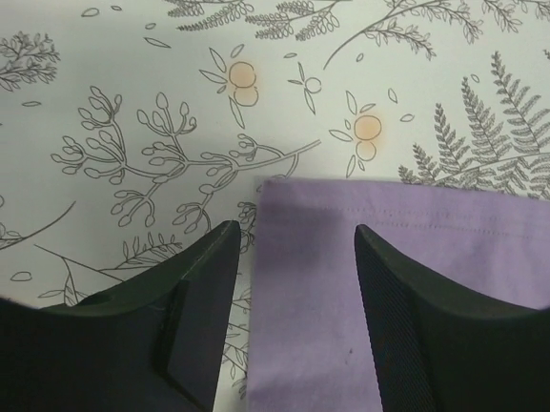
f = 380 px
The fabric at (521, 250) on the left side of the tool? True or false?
false

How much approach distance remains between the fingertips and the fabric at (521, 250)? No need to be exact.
0.02 meters

